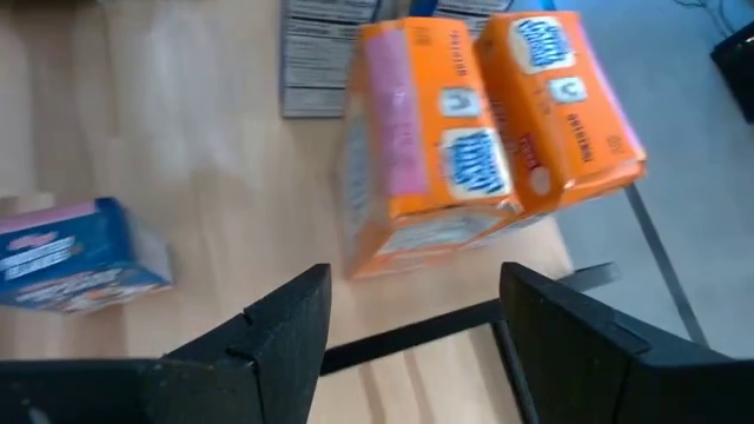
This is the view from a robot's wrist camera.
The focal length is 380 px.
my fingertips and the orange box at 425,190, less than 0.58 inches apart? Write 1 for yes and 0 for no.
0

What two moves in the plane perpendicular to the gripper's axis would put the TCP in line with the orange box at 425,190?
0.1 inches to the right / 0.9 inches up

